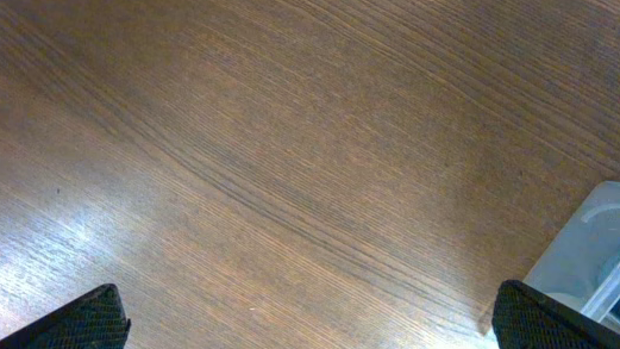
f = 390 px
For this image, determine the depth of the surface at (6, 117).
14.2 in
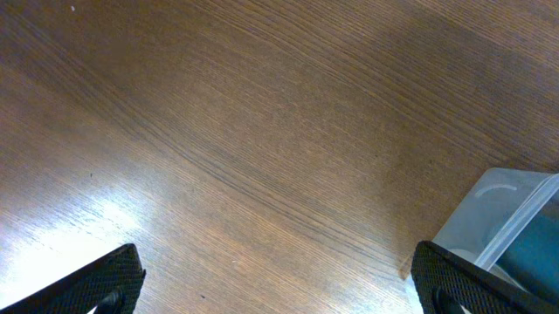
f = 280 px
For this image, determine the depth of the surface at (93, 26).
13.3 in
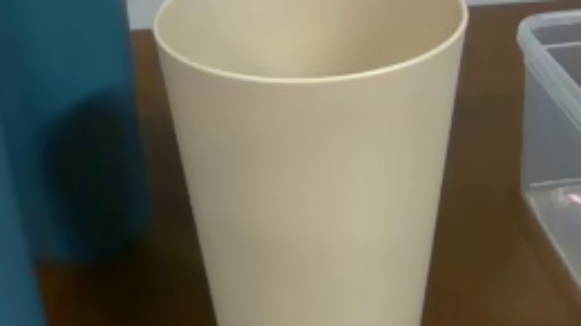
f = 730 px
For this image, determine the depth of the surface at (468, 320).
13.1 in
